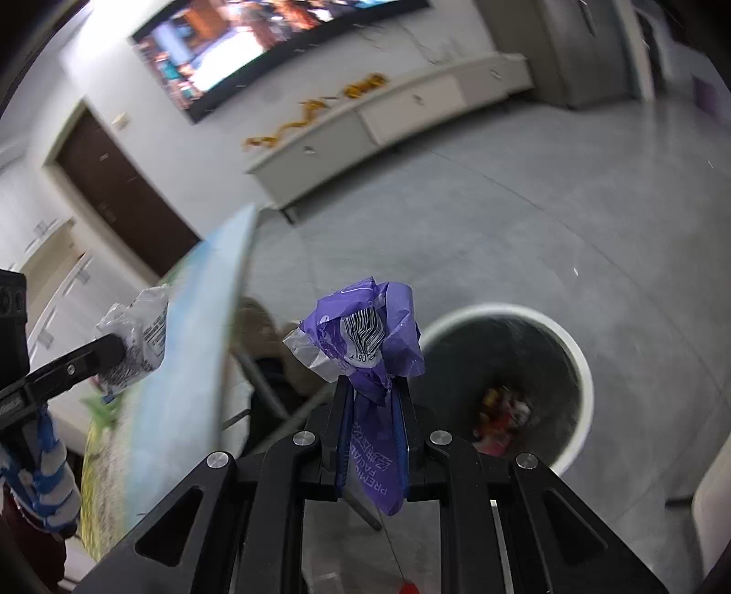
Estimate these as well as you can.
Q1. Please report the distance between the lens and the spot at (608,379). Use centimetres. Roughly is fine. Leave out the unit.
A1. 41

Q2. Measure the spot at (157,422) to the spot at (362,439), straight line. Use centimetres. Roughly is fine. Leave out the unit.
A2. 23

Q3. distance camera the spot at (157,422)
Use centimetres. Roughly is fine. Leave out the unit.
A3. 20

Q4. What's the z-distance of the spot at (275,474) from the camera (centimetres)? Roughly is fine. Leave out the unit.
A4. 6

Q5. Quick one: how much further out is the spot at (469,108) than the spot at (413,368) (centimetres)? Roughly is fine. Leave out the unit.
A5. 113

